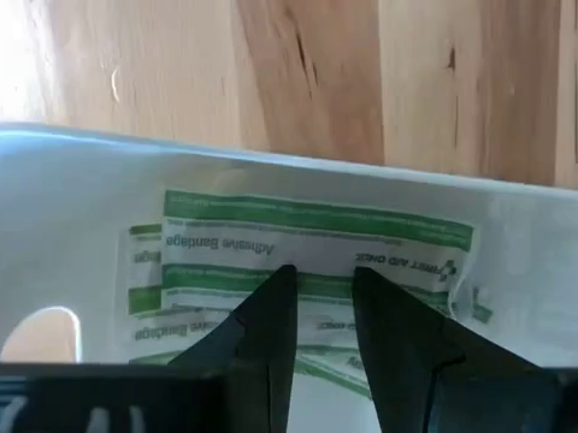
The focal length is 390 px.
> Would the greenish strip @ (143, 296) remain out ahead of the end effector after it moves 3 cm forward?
No
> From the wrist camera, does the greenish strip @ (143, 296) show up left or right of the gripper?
Left
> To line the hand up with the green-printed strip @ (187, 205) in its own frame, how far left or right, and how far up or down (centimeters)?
4 cm to the left, then 2 cm up
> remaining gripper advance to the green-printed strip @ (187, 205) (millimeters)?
13 mm
